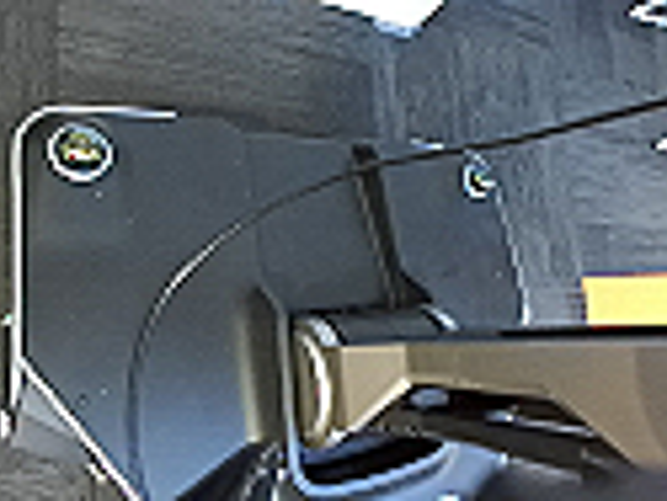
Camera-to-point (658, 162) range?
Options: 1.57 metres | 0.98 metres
1.57 metres

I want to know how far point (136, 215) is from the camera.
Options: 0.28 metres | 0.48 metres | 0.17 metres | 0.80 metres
0.48 metres

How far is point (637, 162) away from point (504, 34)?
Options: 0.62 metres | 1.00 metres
0.62 metres

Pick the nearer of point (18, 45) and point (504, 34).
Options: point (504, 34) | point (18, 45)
point (18, 45)

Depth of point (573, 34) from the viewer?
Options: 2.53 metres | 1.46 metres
1.46 metres

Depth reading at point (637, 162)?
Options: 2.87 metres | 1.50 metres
1.50 metres

